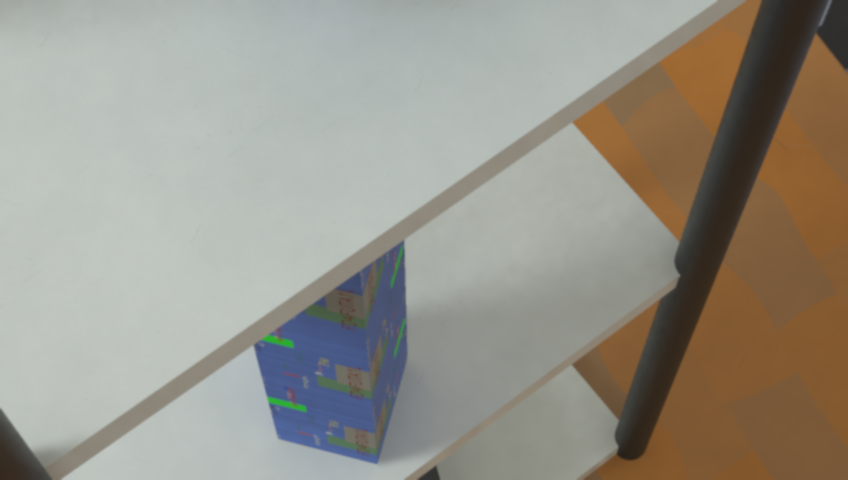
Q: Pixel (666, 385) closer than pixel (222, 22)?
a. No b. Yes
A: a.
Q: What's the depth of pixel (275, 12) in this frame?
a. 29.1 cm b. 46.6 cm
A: b.
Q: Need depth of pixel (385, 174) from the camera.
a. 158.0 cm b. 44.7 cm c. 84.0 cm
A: b.
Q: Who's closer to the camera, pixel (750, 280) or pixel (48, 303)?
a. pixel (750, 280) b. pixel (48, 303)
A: b.
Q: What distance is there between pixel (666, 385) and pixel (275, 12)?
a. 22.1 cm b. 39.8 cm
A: b.
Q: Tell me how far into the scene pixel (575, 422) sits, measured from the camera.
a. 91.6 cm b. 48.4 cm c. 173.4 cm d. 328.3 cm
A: a.
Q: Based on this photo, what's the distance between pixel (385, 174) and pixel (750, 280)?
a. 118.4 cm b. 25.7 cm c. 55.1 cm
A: c.
